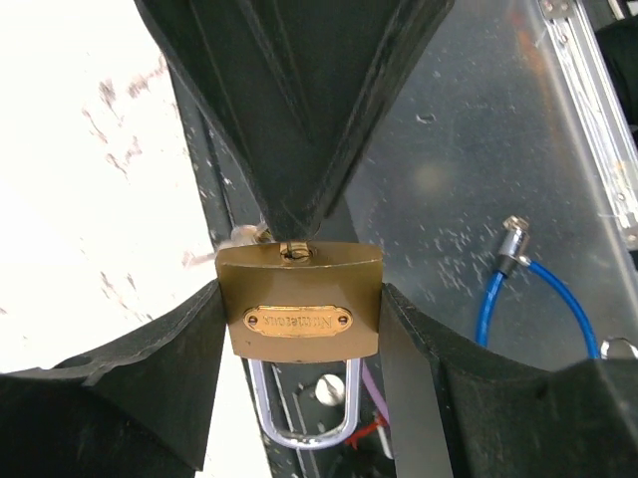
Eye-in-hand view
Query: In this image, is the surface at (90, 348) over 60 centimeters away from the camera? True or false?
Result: False.
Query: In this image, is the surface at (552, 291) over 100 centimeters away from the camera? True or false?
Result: False.
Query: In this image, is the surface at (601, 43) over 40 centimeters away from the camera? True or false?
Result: True.
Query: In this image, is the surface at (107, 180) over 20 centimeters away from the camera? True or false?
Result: True.
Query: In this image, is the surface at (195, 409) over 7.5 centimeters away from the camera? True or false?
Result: True.
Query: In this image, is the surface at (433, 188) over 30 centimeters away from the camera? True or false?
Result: True.
